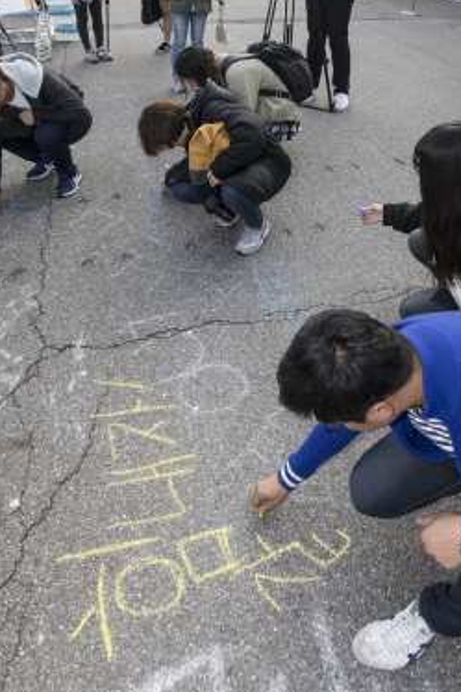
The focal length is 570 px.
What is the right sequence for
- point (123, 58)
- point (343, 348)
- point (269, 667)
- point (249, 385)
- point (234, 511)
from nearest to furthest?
point (343, 348), point (269, 667), point (234, 511), point (249, 385), point (123, 58)

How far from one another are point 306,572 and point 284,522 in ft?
0.59

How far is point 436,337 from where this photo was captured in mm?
1304

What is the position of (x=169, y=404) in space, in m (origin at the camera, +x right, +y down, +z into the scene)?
(-0.24, 0.23, 2.40)

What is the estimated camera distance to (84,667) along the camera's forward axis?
1.72 m

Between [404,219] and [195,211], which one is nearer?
[404,219]

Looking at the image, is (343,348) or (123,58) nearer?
(343,348)

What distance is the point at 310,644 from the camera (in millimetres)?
1732

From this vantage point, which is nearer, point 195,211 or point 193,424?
point 193,424

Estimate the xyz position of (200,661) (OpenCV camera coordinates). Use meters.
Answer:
(-0.08, 0.86, 1.71)

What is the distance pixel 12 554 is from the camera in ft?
6.48

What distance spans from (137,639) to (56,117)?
2979 millimetres

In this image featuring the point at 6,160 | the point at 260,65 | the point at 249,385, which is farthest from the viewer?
the point at 6,160

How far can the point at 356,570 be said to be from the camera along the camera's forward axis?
6.17 ft

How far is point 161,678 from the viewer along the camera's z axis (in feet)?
5.53

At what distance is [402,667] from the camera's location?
1670 millimetres

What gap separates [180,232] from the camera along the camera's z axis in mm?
3422

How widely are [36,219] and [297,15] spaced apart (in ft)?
22.6

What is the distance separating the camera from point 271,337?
8.81 feet

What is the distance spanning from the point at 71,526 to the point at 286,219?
219 centimetres

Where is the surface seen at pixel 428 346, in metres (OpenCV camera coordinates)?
(0.46, 0.00, 1.30)

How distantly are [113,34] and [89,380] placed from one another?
21.3 feet

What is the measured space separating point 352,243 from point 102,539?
82.4 inches
